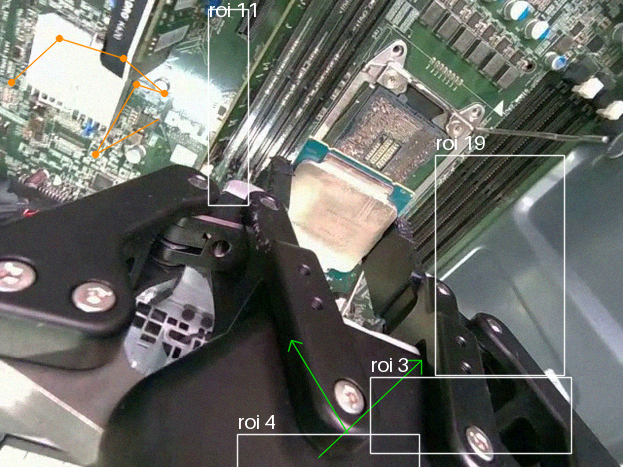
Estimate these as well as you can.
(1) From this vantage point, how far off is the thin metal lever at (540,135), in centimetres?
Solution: About 20.9 centimetres.
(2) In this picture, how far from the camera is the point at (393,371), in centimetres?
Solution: About 8.2 centimetres.
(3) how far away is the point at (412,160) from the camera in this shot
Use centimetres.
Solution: About 22.3 centimetres.
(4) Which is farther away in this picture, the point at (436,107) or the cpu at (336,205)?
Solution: The point at (436,107).
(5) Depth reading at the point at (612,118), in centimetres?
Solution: About 19.4 centimetres.
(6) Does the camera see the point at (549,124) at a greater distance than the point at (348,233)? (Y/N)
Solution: Y.
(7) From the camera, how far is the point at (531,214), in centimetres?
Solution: About 23.2 centimetres.
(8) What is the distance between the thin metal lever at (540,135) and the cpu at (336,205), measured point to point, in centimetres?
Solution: About 14.0 centimetres.
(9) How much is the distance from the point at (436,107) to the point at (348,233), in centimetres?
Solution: About 10.4 centimetres.
